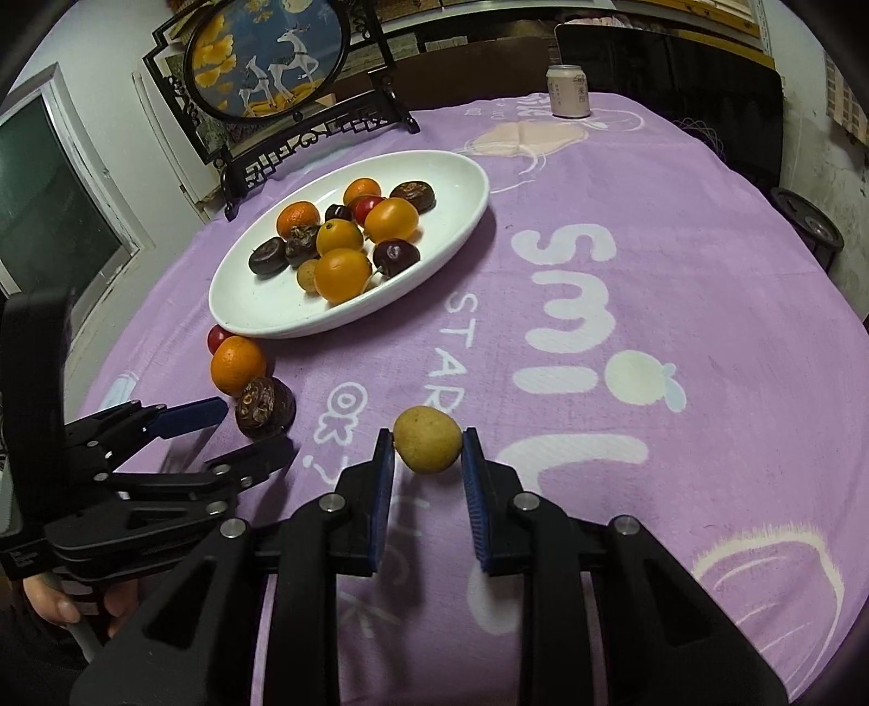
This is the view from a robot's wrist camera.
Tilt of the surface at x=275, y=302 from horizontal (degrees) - 4 degrees
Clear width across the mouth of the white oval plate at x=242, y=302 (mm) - 247 millimetres
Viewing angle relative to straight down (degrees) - 41 degrees
